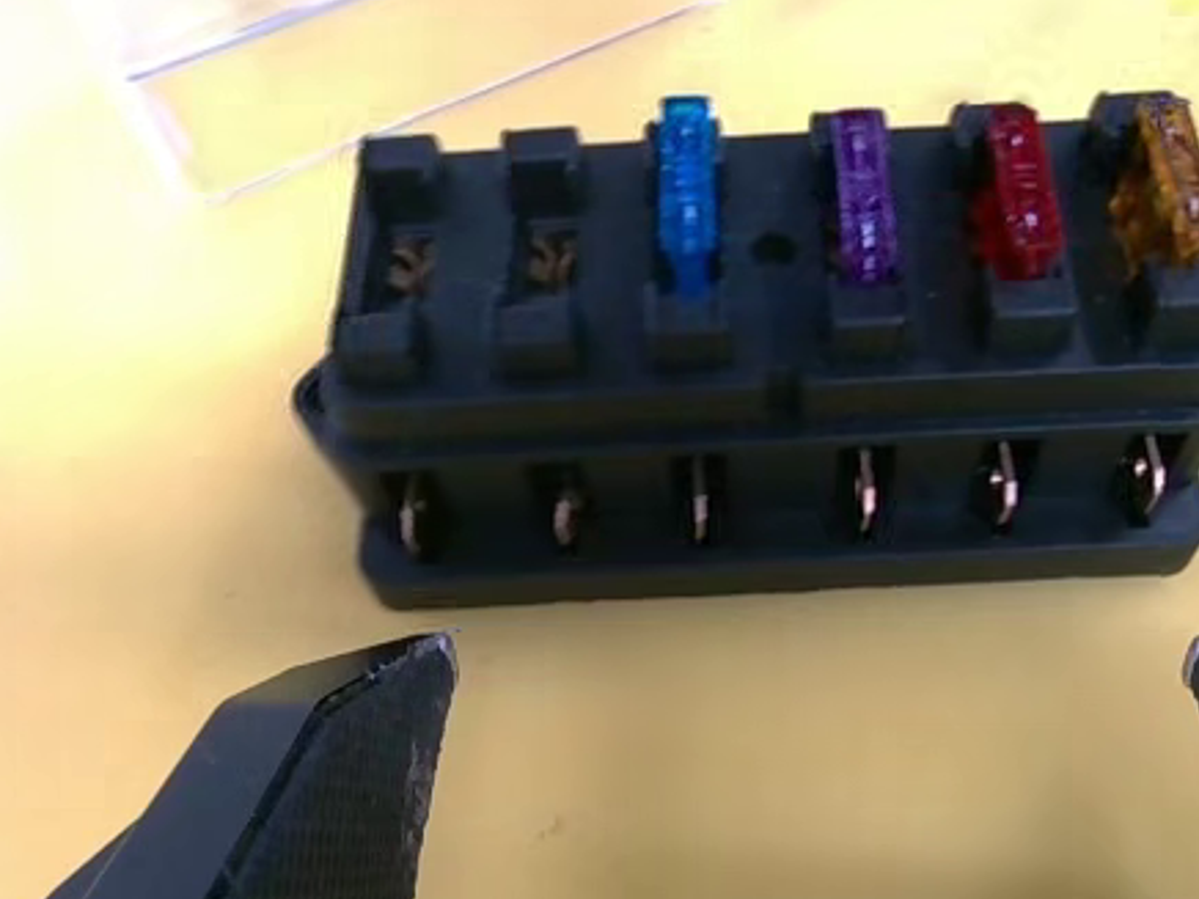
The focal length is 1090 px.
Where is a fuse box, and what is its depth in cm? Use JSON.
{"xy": [776, 342], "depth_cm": 10.8}
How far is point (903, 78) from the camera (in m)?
0.167
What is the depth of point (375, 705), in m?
0.081
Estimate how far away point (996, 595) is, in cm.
12.6
